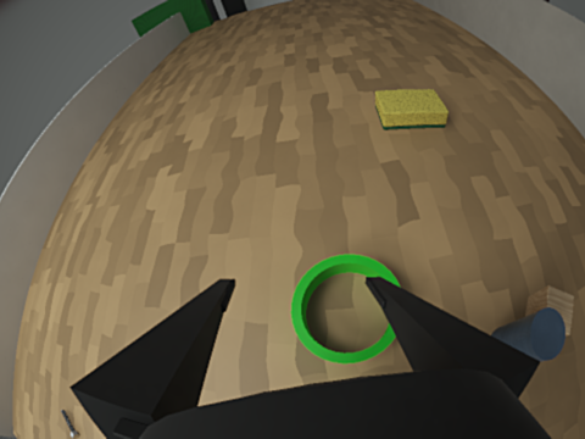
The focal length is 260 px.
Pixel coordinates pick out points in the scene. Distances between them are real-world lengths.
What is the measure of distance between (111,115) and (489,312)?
98.9cm

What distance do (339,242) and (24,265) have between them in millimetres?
648

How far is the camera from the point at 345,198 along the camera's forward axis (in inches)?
10.96

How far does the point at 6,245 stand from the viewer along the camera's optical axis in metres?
0.294

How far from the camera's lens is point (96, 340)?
24.5cm

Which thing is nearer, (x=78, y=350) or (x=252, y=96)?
(x=78, y=350)

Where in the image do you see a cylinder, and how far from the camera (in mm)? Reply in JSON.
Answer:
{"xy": [535, 334], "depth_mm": 103}

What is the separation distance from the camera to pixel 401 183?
0.892 feet

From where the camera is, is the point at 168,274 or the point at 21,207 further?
the point at 21,207

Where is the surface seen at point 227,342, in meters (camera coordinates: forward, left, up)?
(0.221, 0.062, -0.117)

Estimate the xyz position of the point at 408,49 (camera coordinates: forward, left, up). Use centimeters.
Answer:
(45.8, -26.9, 39.2)

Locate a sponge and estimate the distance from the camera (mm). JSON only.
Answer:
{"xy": [410, 109], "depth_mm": 294}

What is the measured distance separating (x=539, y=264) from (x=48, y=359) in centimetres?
69.6

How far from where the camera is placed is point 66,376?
22.0cm

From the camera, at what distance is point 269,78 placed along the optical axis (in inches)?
18.90

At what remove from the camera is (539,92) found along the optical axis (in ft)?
1.022

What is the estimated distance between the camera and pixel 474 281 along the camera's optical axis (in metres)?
0.195

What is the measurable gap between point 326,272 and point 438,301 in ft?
0.354

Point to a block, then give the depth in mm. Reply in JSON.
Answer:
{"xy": [555, 301], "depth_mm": 128}

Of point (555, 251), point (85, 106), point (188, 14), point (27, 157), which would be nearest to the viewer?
point (555, 251)
